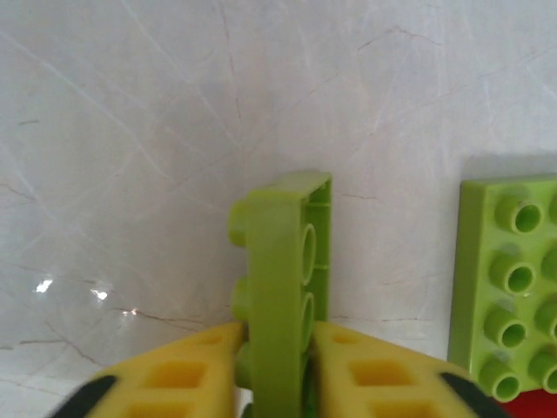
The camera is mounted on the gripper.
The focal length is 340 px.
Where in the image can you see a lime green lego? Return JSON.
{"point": [283, 261]}
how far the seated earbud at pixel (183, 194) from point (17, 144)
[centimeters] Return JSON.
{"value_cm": null}
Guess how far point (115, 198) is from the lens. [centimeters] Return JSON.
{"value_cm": 8.1}
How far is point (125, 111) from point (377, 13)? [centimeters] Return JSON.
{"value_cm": 6.3}
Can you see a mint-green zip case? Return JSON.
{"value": false}
